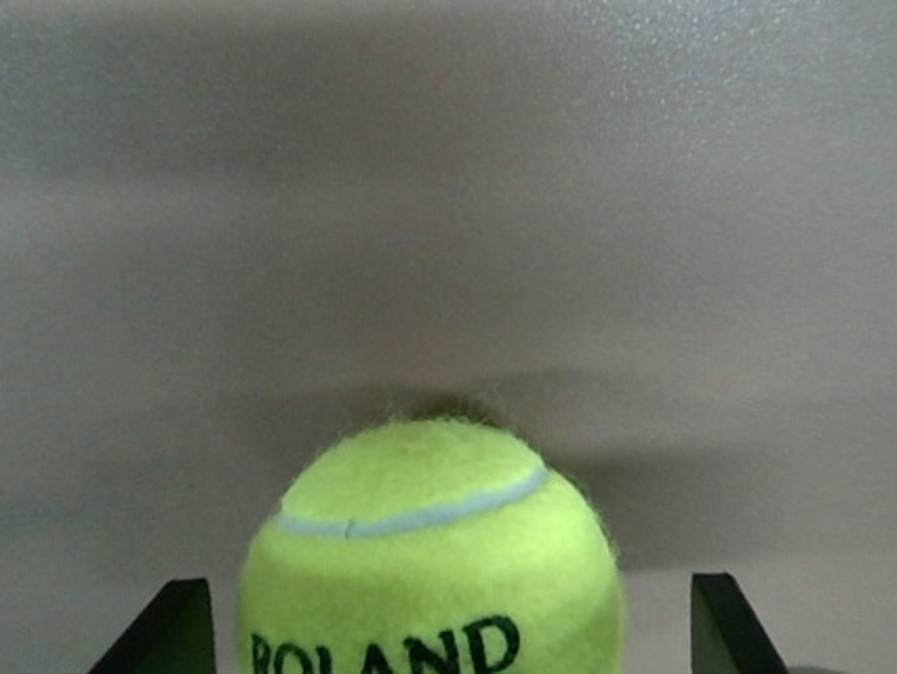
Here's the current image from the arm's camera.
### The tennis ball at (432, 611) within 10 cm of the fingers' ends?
yes

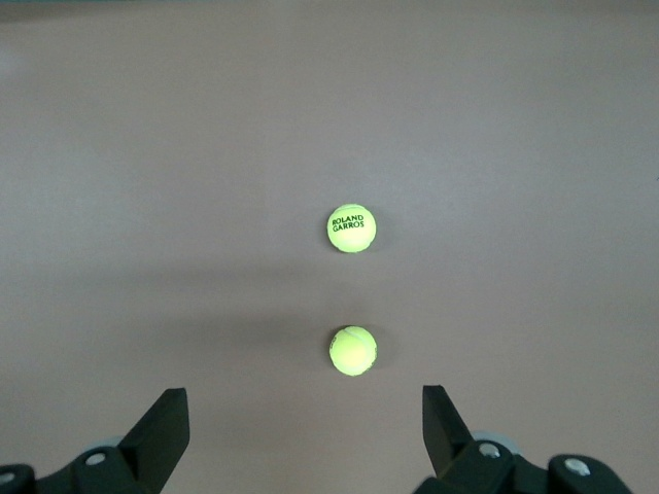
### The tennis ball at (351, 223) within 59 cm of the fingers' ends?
yes

